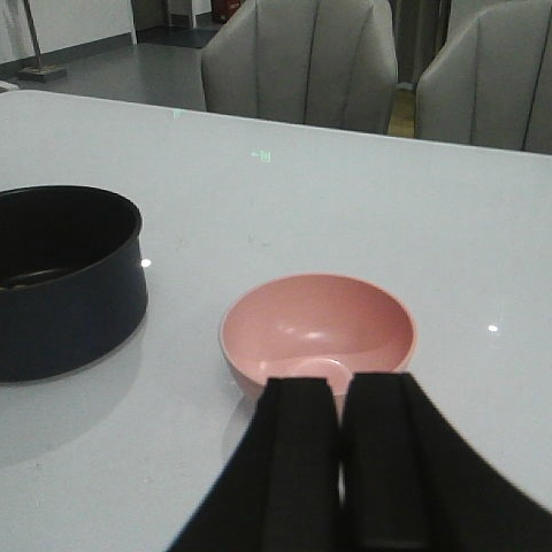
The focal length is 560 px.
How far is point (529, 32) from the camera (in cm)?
115.1
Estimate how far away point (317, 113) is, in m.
1.344
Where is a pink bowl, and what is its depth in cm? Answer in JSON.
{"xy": [328, 327], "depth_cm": 44.5}
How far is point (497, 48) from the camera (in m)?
1.157
